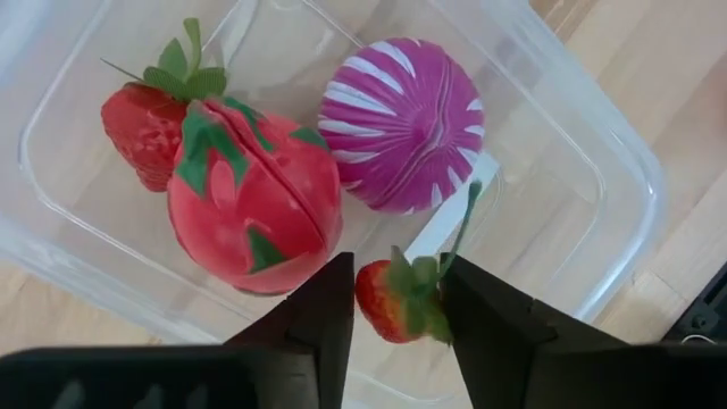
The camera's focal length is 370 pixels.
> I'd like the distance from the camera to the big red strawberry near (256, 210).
Depth: 84 millimetres.
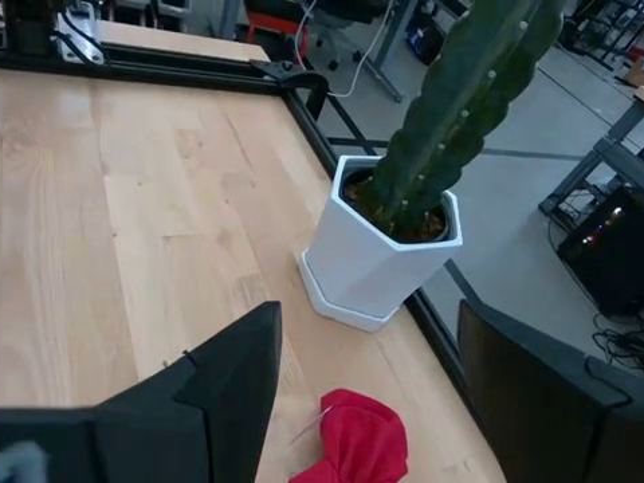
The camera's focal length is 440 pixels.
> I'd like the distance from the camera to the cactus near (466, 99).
Depth: 319 millimetres.
